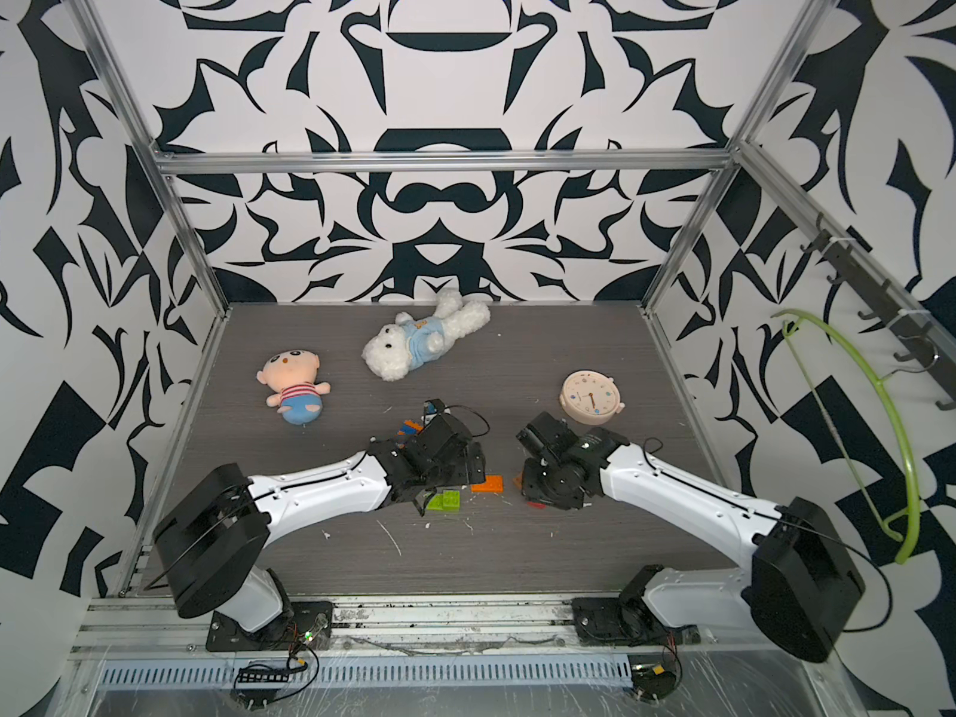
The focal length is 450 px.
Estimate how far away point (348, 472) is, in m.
0.544
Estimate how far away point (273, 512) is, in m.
0.456
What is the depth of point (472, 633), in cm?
75.1
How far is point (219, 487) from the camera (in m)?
0.448
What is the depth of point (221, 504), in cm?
48.8
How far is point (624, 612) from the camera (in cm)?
67.4
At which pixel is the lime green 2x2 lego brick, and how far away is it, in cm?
(450, 498), 86.8 cm
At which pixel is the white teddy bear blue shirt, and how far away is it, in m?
(398, 347), 1.024 m
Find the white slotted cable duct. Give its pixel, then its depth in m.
(208, 673), 0.712 m
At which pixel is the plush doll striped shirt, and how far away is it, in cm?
(294, 372), 99.0 cm
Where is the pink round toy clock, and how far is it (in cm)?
(586, 394), 102.4 cm
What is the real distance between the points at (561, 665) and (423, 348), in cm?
62.2
